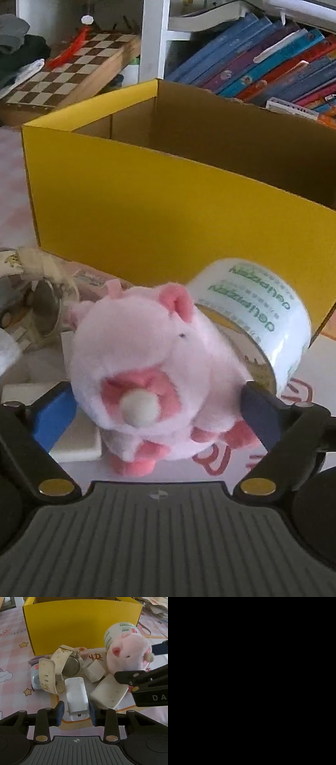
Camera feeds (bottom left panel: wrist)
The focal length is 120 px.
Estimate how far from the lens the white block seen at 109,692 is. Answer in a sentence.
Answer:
The camera is 16.9 cm from the white block seen at 109,692.
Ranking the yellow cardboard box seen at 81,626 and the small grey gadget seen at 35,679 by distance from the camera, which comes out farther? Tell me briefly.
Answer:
Looks like the yellow cardboard box.
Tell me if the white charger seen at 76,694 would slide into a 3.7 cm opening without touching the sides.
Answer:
Yes
